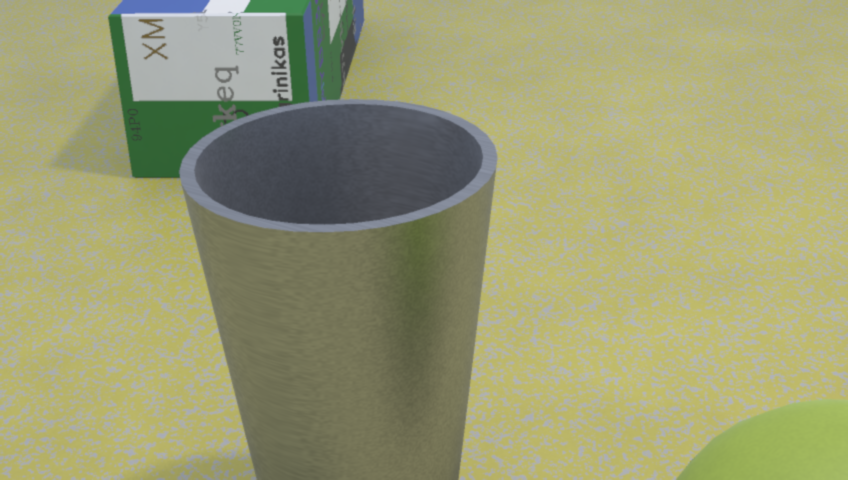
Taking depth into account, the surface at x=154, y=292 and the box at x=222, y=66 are 9.6 centimetres apart.
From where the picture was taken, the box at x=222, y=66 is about 44.4 centimetres away.
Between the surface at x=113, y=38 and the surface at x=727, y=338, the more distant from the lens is the surface at x=113, y=38.
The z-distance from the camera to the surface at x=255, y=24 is 43.6 centimetres.
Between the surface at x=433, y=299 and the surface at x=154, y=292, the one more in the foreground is the surface at x=433, y=299.
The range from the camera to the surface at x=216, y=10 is 43.9 centimetres.
